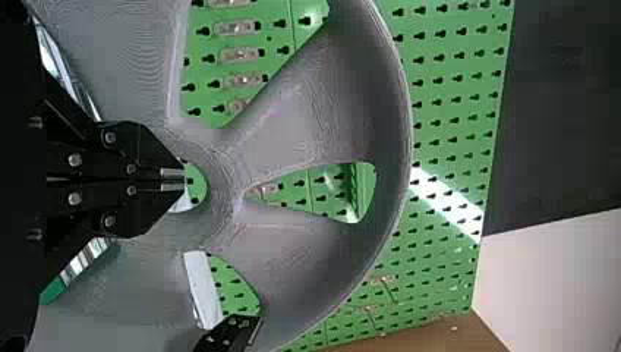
Given point column 428, row 44 and point column 523, row 125, the farther one from the lens is point column 523, row 125.
The distance from the camera to point column 358, row 178 is 70.6 cm.
The difference in camera distance, point column 551, row 270 minus point column 473, row 206, is 28.5 cm.
The range from the camera to point column 466, row 115 is 76.7 cm.
A straight line from point column 249, row 41 to point column 551, row 270 would be 130.5 cm long.
In camera coordinates, point column 249, row 41 has a depth of 62.3 cm.
